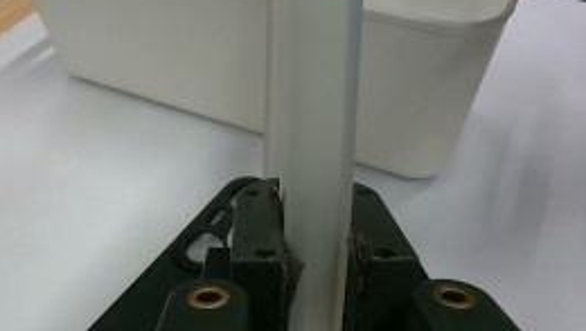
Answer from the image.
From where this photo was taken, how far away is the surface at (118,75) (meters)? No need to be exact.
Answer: It's about 0.31m away.
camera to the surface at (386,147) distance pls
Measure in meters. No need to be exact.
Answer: 0.25m from the camera.
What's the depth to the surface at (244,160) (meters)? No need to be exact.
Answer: Estimated at 0.28m.
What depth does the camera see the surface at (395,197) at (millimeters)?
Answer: Looks like 260mm.
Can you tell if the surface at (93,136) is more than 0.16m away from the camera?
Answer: yes
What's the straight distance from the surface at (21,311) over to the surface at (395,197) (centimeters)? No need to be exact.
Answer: About 19cm.
